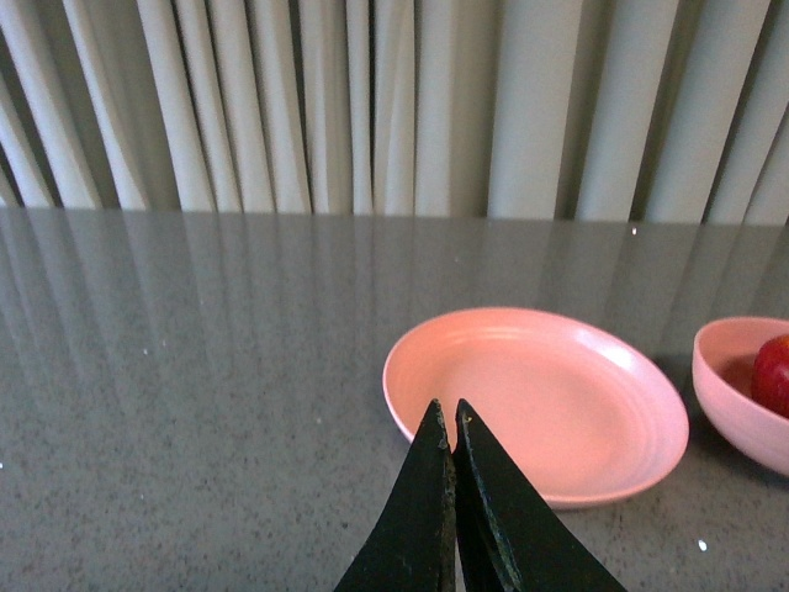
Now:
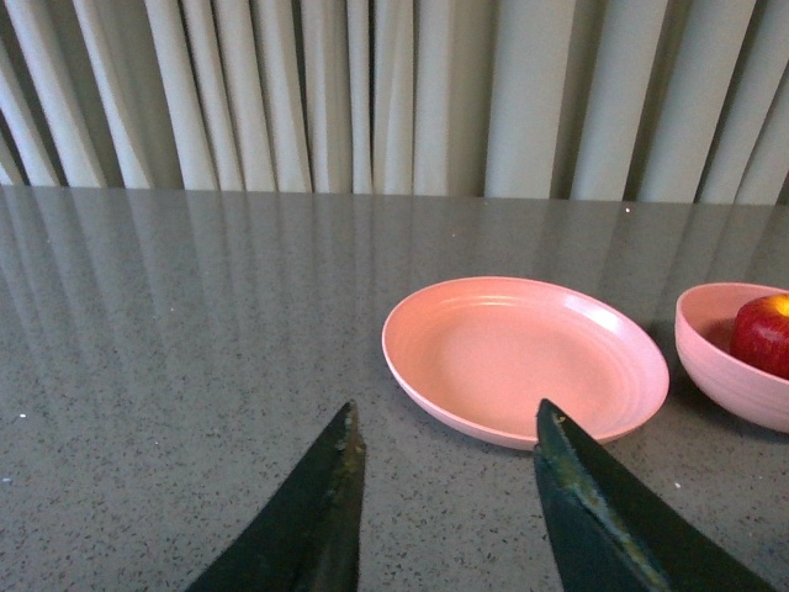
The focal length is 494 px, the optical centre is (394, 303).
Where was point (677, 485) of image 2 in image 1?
[702, 545]
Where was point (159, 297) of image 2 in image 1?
[151, 329]
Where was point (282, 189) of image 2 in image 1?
[281, 209]
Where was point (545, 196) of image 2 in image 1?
[550, 216]
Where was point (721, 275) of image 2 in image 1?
[734, 303]
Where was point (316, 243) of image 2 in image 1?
[314, 269]
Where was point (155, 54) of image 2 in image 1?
[152, 75]
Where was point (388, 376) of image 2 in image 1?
[389, 419]
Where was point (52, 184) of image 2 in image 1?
[47, 205]
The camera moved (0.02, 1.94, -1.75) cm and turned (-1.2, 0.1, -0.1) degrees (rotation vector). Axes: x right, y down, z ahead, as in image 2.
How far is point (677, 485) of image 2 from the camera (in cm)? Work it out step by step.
Same point in image 1: (702, 545)
Lens distortion: small
With the camera's turn undone = (702, 545) rotated by (1.2, -0.1, 0.1) degrees = (697, 533)
Parallax in y = 533 - 485 = 48 px
Pixels from centre = 533 - 303 = 230 px
Depth = (focal length × move down - pixels from centre × move ahead) / parallax = (494 × 1.94 - 230 × (-1.75)) / 48 = (958.36 - (-402.5)) / 48 = 1360.86 / 48 = 28.4 cm
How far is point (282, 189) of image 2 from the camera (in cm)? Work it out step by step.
Same point in image 1: (281, 209)
Lens distortion: small
With the camera's turn undone = (281, 209) rotated by (1.2, -0.1, 0.1) degrees = (280, 198)
Parallax in y = 198 - 189 = 9 px, too small to triangulate
Depth ≈ 73.2 cm
